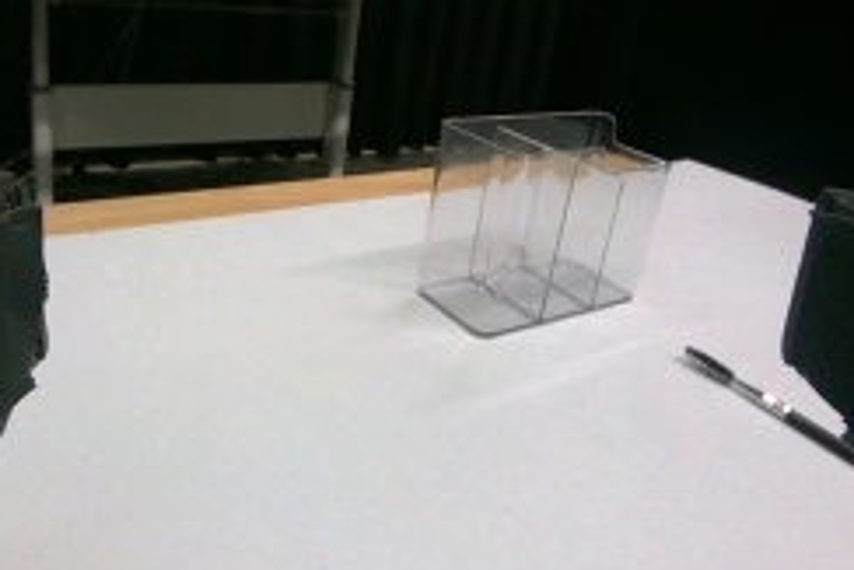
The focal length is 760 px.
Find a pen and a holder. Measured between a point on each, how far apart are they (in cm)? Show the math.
Pen: pixel (764, 403), depth: about 36.5 cm
Holder: pixel (537, 222), depth: about 38.4 cm
Difference in the image plane: about 13.7 cm
Depth difference = 38.4 - 36.5 = 1.9 cm
Total distance = sqrt(difference in the image plane^2 + depth difference^2) = sqrt(13.7^2 + 1.9^2) = 13.8 cm
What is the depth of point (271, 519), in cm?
26.3
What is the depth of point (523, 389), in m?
0.35
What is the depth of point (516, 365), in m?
0.37
